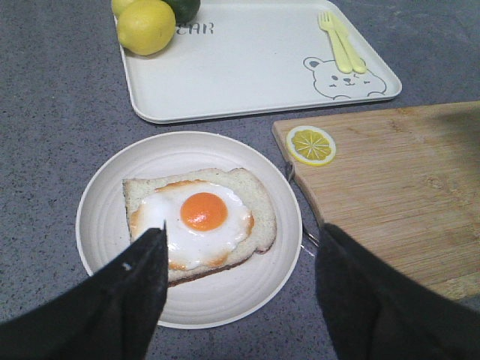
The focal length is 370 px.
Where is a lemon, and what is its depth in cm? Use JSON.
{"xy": [145, 24], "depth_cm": 46.0}
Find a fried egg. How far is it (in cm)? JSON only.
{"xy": [207, 219], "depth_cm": 32.7}
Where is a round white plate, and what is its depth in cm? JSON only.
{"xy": [222, 298], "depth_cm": 30.8}
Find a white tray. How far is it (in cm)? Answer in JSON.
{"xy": [252, 56], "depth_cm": 54.1}
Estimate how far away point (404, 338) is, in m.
0.069
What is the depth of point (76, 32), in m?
0.508
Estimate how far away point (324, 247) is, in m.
0.104
